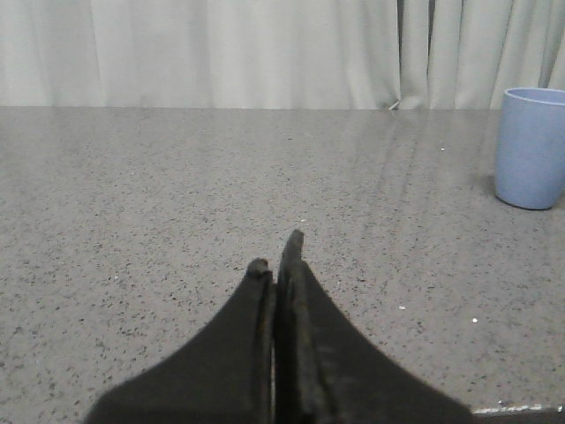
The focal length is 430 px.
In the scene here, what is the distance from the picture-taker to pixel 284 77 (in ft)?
2.506

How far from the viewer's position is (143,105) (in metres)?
0.755

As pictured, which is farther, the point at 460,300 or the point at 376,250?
the point at 376,250

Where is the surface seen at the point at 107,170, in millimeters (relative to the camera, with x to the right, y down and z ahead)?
(-199, -25, 492)

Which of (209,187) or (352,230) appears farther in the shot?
(209,187)

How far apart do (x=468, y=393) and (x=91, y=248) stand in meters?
0.274

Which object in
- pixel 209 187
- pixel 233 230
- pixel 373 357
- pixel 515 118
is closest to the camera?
pixel 373 357

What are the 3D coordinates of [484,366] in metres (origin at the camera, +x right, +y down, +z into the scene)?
(0.109, 0.094, 0.236)

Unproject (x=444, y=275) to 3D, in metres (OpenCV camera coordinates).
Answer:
(0.116, 0.060, 0.314)

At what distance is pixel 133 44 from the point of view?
71.2 cm

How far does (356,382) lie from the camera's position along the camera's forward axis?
0.063 metres

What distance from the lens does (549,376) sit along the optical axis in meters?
0.230

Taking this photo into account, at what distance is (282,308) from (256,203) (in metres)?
0.318

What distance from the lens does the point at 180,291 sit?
0.289 metres

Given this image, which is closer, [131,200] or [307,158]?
[131,200]

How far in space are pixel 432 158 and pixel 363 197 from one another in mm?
168

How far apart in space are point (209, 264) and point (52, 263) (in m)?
0.113

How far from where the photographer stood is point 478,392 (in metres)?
0.219

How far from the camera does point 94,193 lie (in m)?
0.433

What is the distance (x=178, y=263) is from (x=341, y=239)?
131 millimetres

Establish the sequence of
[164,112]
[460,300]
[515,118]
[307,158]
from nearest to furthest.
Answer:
[460,300] → [515,118] → [307,158] → [164,112]

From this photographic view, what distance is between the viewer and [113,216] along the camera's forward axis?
386mm
